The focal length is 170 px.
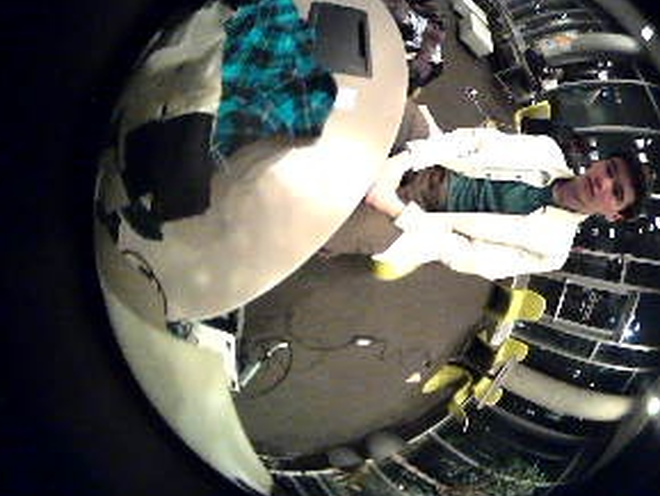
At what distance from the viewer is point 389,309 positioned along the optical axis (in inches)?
49.97

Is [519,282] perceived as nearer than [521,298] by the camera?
No

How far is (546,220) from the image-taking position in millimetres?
188

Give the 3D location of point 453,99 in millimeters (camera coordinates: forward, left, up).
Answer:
(915, -1006, 1388)

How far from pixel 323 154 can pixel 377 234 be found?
31.2 centimetres

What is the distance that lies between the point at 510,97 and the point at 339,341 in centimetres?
401.2

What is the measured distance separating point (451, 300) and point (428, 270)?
0.564 meters

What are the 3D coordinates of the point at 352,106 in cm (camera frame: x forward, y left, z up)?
(23.3, -1.8, 23.5)

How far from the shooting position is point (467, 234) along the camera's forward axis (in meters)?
0.402

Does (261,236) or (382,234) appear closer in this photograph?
(261,236)

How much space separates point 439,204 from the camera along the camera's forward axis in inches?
18.51

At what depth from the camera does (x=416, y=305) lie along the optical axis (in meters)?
1.333

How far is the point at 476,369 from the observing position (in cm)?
149.1

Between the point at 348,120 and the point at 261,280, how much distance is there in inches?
11.18

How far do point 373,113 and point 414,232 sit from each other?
362 mm

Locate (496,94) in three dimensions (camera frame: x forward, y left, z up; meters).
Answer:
(0.969, -2.100, 2.174)

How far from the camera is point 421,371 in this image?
1.587 metres

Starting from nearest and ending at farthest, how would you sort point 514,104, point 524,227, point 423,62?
point 524,227 < point 423,62 < point 514,104

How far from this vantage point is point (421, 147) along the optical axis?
1.344 ft

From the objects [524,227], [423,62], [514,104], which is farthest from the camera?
[514,104]

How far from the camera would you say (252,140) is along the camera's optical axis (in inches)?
8.73

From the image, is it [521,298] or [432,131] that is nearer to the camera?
[432,131]

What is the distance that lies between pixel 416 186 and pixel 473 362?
291.0 cm
